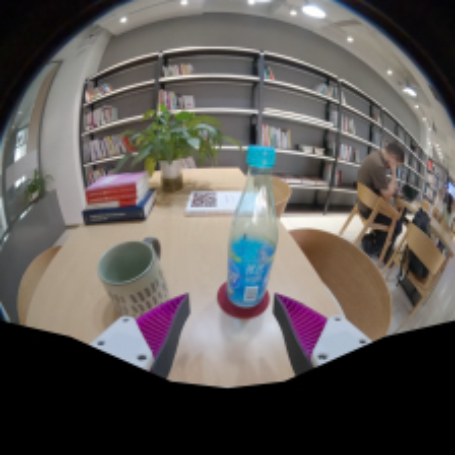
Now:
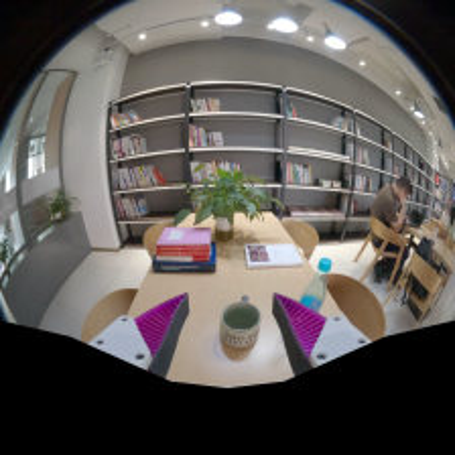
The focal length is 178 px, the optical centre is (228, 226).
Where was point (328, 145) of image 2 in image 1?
[310, 111]
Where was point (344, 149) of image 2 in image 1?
[328, 117]
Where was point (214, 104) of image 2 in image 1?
[186, 69]
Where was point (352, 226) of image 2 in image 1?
[336, 198]
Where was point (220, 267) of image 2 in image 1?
[153, 214]
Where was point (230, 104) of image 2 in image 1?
[203, 68]
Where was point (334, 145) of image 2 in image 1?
[316, 112]
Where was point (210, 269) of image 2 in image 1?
[138, 215]
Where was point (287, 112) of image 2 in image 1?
[264, 75]
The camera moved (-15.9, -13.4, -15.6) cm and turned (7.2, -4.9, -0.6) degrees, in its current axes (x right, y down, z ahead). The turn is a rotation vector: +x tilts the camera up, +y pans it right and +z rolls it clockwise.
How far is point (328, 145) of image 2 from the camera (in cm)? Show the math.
Match in image 1: (310, 111)
Lens distortion: too large to triangulate
Depth by eye ≈ 201.3 cm
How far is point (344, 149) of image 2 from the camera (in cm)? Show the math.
Match in image 1: (328, 117)
Lens distortion: too large to triangulate
Depth by eye ≈ 200.0 cm
